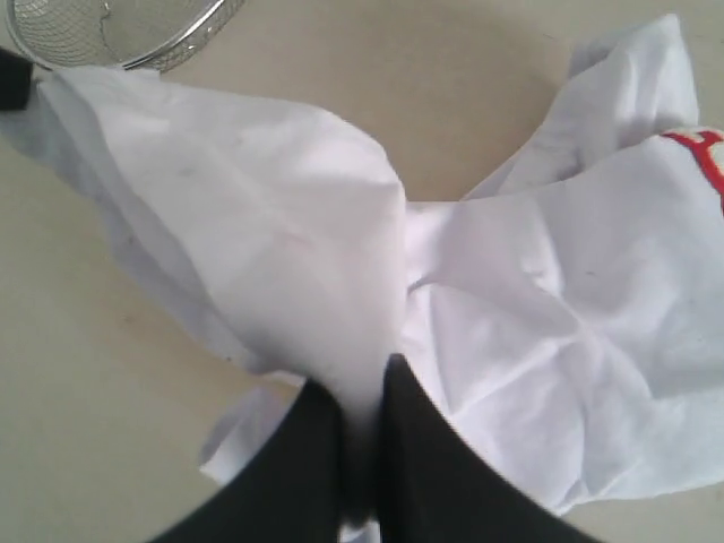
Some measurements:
**Question:** camera-to-surface at <533, 25> minus camera-to-surface at <422, 425>? Tell me briefly.
**Answer:** 13.2 inches, approximately.

**Question:** Is it the surface at <119, 410> or the surface at <86, 205> that's farther from the camera? Answer in a sentence.
**Answer:** The surface at <86, 205> is more distant.

**Question:** Checking: how far is the basket at <126, 27> from my camera right now? Tell me briefly.
**Answer:** 17.5 inches or so.

**Question:** The surface at <658, 52> or the surface at <327, 87>, farther from camera? Tell me briefly.
**Answer:** The surface at <327, 87>.

**Question:** How far away does the surface at <240, 58> sit from the point where this was shot? Tell me briefly.
**Answer:** Looks like 18.2 inches.

